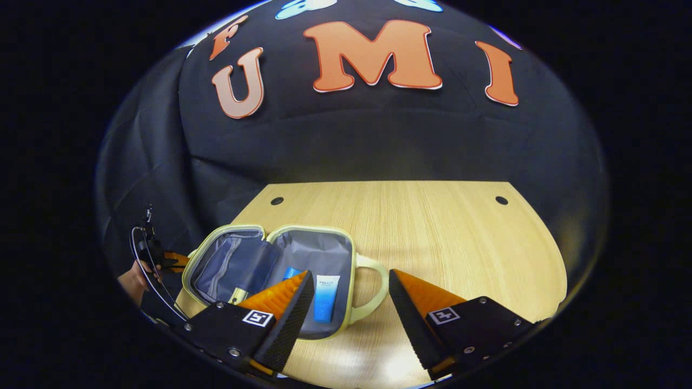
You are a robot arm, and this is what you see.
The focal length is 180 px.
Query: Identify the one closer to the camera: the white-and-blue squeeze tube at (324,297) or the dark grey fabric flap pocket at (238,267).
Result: white-and-blue squeeze tube
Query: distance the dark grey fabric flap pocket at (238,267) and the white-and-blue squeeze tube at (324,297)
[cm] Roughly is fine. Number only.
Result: 22
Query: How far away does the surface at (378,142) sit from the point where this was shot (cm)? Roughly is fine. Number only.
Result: 50
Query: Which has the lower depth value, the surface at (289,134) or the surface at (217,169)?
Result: surface at (289,134)
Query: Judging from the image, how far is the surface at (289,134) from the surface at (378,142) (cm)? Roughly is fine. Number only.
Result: 29
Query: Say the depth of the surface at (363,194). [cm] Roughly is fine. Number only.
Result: 59
